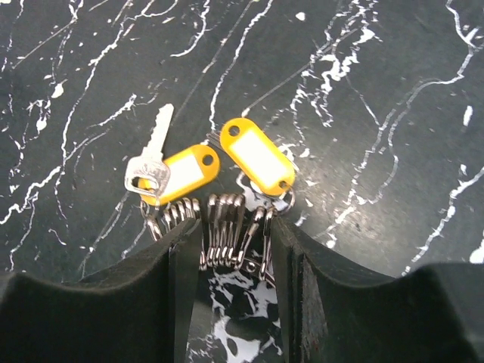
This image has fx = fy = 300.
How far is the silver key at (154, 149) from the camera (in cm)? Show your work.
Real span: about 5.2 cm
Edges: (142, 193), (167, 104)
Span in pixels = sqrt((167 - 142)^2 + (193 - 104)^2) = 92 px
Distance = focal length * real span / span in pixels = 300 * 5.2 / 92 = 17.0 cm
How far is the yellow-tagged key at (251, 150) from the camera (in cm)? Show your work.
Real span: about 4.9 cm
Edges: (226, 123), (288, 189)
Span in pixels = sqrt((288 - 226)^2 + (189 - 123)^2) = 91 px
Distance = focal length * real span / span in pixels = 300 * 4.9 / 91 = 16.2 cm
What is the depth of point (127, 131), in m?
0.170
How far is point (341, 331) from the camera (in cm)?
6.1
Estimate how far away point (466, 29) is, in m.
0.153
